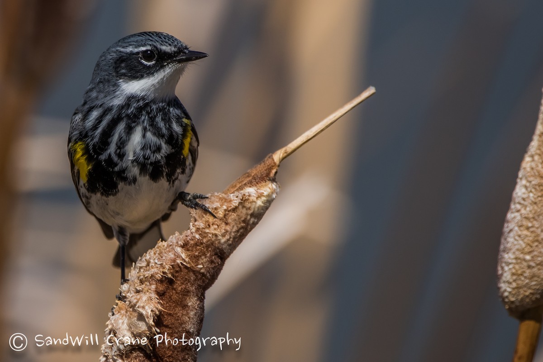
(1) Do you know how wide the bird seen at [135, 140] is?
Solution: approximately 4.7cm
